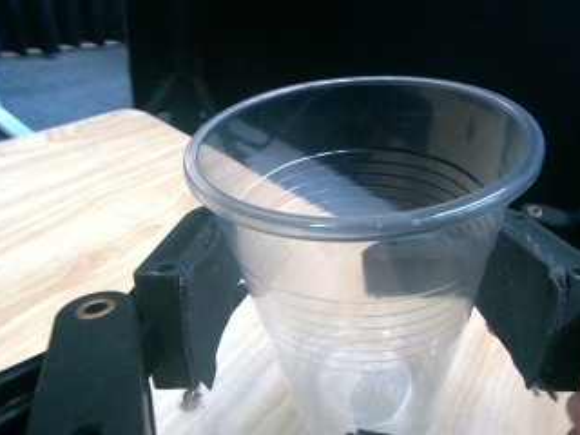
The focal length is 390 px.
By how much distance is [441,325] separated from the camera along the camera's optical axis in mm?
83

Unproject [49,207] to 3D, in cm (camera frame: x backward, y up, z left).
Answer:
(-34.0, 0.8, 19.9)

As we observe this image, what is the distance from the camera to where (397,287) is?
0.07 metres

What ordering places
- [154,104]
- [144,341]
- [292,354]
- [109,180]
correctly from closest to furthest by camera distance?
[144,341]
[292,354]
[109,180]
[154,104]

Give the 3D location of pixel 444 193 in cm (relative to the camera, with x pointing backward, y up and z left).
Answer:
(-11.7, 0.7, -4.7)

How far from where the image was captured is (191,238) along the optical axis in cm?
8.6

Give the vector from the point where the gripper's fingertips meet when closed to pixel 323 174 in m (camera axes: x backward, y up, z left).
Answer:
(-0.031, 0.023, 0.005)

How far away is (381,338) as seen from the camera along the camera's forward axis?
8.2cm

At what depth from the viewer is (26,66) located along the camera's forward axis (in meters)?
1.91

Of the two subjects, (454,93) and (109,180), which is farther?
(109,180)

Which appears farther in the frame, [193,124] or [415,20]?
[193,124]

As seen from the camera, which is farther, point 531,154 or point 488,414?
point 488,414

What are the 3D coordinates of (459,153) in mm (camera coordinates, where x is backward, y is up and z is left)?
(-105, 18, -47)

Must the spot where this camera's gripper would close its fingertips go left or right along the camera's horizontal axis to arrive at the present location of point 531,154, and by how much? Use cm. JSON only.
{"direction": "right", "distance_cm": 2.8}

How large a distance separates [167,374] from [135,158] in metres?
0.38

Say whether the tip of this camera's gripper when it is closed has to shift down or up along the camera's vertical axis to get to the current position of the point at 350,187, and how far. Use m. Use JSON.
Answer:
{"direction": "up", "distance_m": 0.019}

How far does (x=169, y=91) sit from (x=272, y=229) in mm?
1443

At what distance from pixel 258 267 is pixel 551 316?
5.8 cm

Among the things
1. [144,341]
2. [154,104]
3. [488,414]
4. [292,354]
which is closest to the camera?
[144,341]

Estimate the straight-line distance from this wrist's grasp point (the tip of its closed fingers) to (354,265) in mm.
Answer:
43

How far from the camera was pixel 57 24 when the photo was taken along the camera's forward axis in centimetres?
204.2

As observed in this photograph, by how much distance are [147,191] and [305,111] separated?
28.4cm

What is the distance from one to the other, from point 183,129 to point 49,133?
111.3cm

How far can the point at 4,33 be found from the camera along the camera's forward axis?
1897mm

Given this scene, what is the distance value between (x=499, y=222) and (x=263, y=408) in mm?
204

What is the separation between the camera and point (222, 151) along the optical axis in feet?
0.34

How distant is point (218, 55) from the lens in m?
1.35
